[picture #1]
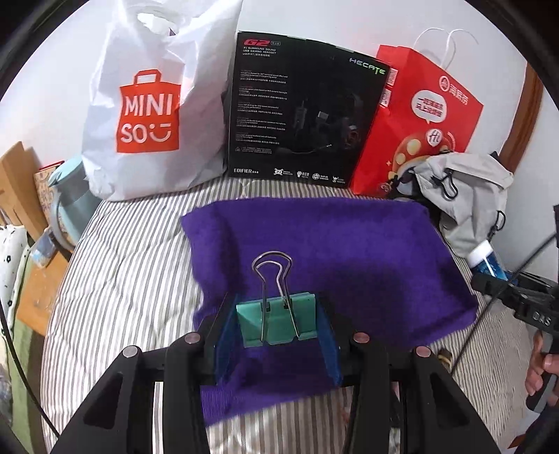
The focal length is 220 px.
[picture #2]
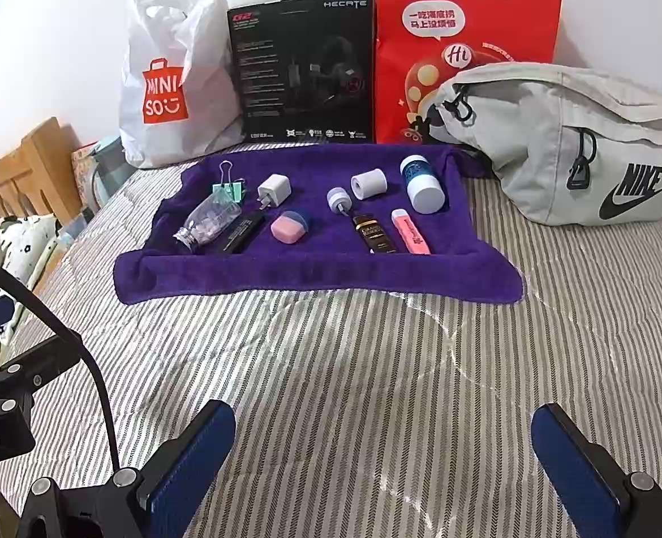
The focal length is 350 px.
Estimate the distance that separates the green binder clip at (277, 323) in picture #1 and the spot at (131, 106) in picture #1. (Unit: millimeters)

278 mm

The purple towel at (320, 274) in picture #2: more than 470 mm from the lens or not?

No

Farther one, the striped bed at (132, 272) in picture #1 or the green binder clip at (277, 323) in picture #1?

The striped bed

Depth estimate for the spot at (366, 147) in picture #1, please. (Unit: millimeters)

297 mm

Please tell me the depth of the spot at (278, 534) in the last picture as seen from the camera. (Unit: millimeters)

172 mm

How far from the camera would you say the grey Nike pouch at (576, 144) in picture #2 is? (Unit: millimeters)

269 mm

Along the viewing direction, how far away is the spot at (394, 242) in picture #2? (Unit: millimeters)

338 mm

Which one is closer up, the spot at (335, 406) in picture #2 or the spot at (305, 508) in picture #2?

The spot at (305, 508) in picture #2

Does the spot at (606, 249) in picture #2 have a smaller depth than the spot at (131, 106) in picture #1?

No

